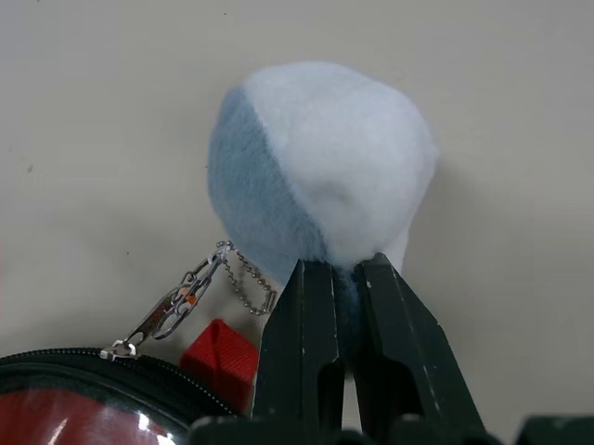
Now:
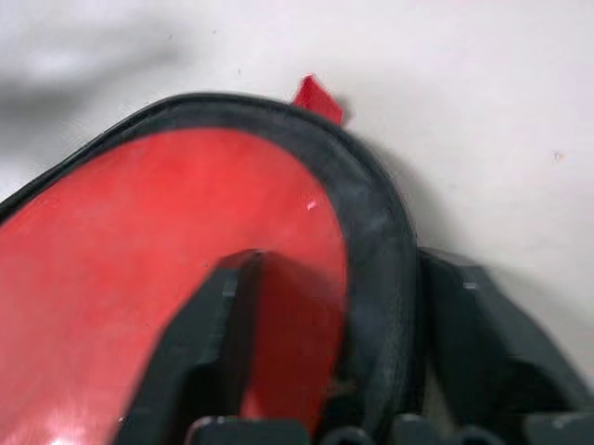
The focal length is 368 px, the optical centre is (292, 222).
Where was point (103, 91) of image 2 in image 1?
out of view
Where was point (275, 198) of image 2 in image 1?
out of view
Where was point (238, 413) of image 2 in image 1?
on the gripper
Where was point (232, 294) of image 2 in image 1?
out of view
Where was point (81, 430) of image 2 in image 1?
out of view
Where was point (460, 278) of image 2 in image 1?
on the gripper
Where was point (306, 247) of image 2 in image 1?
out of view
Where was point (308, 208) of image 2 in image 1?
out of view
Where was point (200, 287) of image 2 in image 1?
out of view
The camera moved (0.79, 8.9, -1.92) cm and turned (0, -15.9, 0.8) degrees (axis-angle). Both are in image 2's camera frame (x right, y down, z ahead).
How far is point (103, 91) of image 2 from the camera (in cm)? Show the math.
Match in image 1: out of view, so can't triangulate
Depth by eye ≈ 21.4 cm
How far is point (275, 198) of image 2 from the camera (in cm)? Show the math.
Match in image 1: out of view, so can't triangulate
Depth by eye ≈ 11.0 cm
